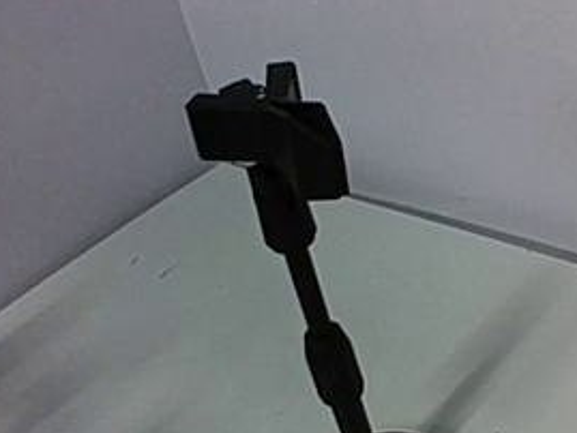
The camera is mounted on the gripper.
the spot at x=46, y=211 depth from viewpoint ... 84.3 centimetres
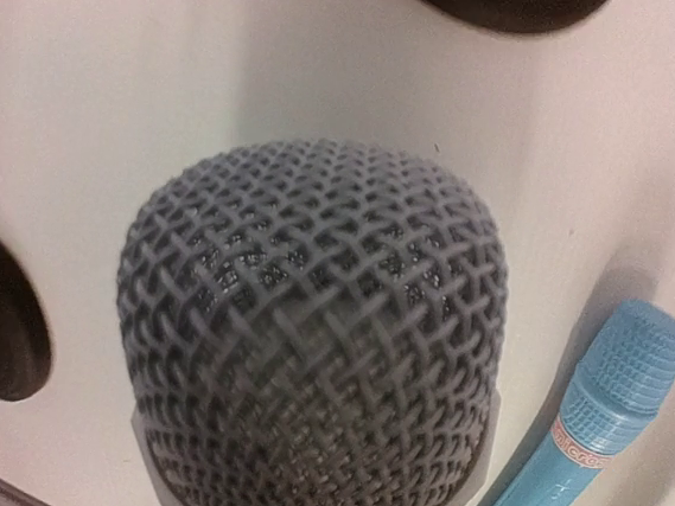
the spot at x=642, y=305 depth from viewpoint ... 13.9 centimetres
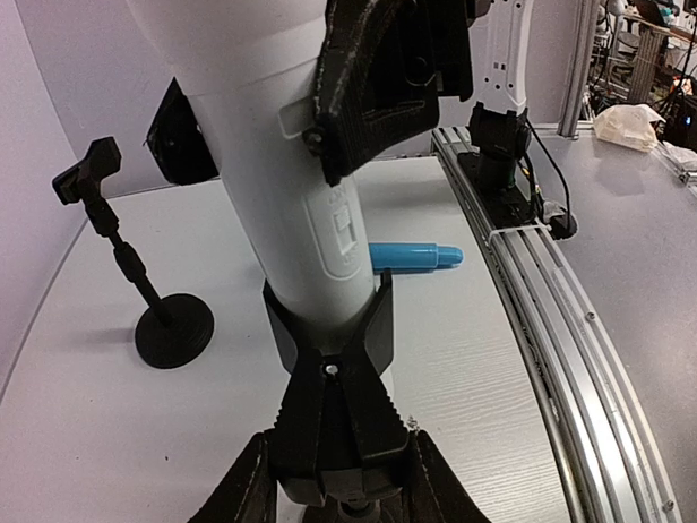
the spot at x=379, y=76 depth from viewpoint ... 11.5 centimetres
